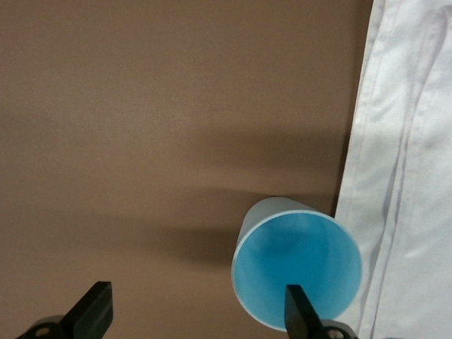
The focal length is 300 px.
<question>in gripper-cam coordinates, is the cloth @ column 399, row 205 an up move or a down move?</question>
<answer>up</answer>
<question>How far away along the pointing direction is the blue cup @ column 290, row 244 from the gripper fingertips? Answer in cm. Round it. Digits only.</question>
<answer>9</answer>
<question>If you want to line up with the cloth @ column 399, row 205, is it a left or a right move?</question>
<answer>right</answer>
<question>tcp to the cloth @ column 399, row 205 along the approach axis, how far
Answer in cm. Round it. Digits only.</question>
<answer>8</answer>
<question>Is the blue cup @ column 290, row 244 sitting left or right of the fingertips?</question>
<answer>right</answer>
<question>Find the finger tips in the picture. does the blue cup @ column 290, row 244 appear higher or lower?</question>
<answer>higher</answer>
